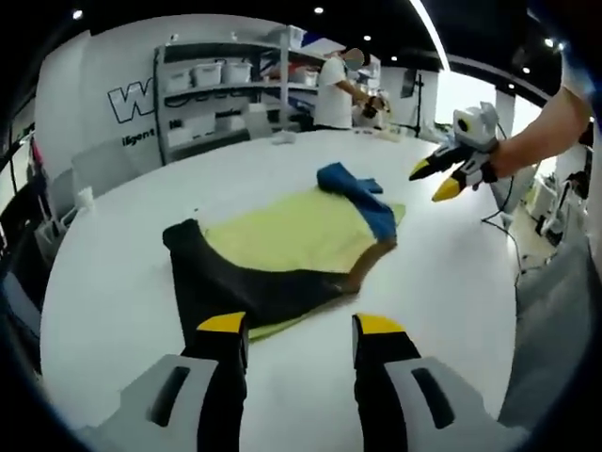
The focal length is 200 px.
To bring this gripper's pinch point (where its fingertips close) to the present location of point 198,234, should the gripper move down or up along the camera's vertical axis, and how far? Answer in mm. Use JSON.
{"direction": "up", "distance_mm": 41}

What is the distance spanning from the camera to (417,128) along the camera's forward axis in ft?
5.679

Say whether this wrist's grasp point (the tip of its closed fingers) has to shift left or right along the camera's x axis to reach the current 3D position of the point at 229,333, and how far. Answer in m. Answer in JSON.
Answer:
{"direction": "left", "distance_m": 0.034}

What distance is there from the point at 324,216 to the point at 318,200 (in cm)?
6.0

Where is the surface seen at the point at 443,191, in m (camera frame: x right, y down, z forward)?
(0.204, -0.051, 0.241)

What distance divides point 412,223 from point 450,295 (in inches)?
6.70

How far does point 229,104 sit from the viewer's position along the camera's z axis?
7.324 feet

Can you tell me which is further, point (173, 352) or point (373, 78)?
point (373, 78)

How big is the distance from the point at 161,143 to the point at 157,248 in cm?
233.8

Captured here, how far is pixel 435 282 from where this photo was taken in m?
0.221

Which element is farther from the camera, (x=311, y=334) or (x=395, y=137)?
(x=395, y=137)

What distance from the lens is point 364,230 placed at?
31.4cm

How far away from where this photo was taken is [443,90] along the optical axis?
3.387m

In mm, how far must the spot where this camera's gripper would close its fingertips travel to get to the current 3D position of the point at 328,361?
80

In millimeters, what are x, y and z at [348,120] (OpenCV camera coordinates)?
(360, -881, 1473)

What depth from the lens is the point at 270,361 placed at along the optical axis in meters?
0.150

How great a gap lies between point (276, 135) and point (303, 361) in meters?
1.047

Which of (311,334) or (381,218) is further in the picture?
(381,218)

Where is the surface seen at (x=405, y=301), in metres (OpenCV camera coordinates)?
(0.117, 0.088, 0.201)

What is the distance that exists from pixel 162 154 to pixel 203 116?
0.692 meters

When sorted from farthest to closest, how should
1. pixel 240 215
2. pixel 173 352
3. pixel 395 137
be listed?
pixel 395 137
pixel 240 215
pixel 173 352

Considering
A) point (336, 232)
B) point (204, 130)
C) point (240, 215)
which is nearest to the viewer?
point (336, 232)

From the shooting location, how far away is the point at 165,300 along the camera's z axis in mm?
192

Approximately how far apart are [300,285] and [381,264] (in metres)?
0.118

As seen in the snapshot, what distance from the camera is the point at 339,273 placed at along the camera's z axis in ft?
0.759

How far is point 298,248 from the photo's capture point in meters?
0.277

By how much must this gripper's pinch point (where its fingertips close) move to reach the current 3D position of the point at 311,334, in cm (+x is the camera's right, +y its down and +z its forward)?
(0.9, 5.5, 5.1)
